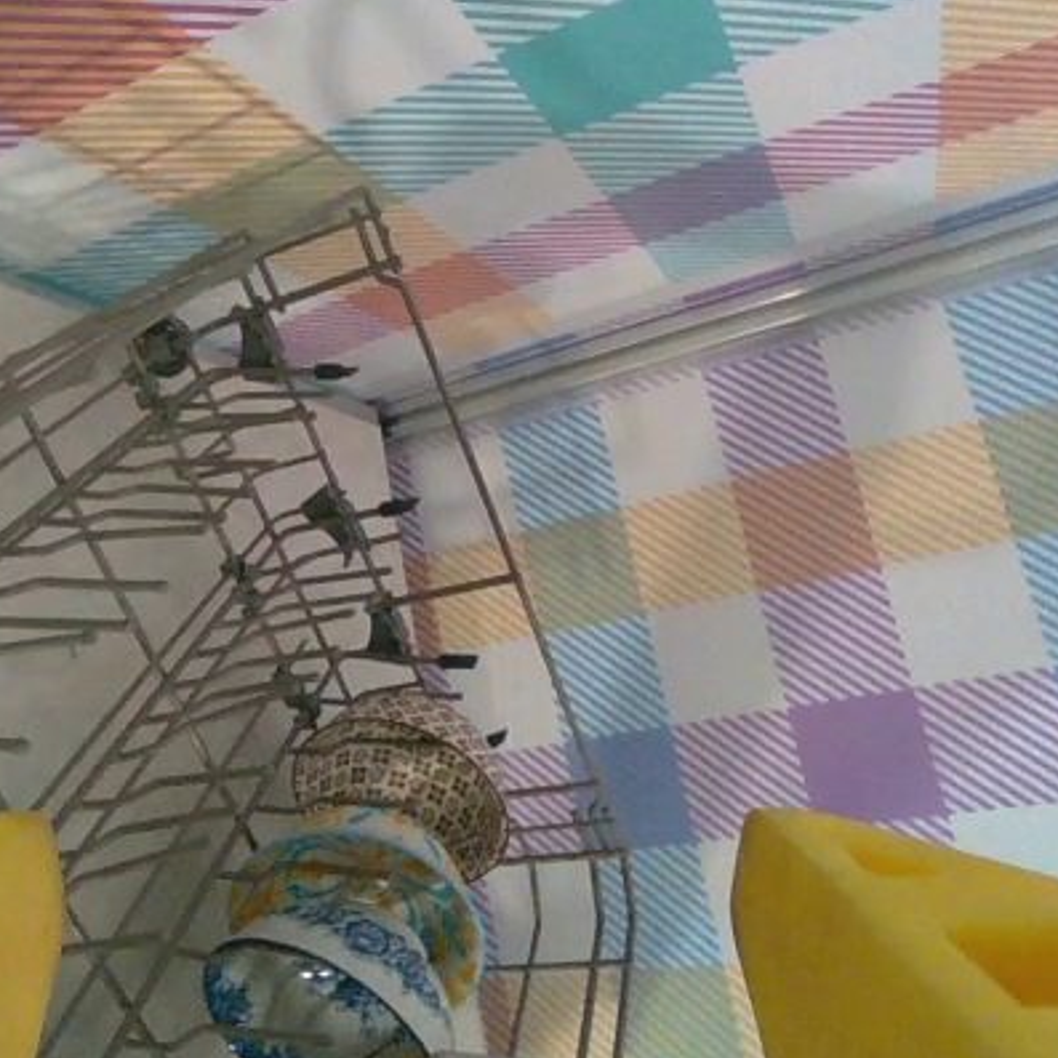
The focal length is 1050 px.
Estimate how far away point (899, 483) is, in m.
0.76
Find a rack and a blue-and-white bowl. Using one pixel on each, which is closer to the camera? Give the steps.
Rack: pixel (115, 547), depth ≈ 53.1 cm
Blue-and-white bowl: pixel (334, 974), depth ≈ 40.5 cm
Comparison: 40.5 < 53.1
Closer to the camera: blue-and-white bowl
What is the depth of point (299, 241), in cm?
56.0
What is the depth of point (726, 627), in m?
0.80
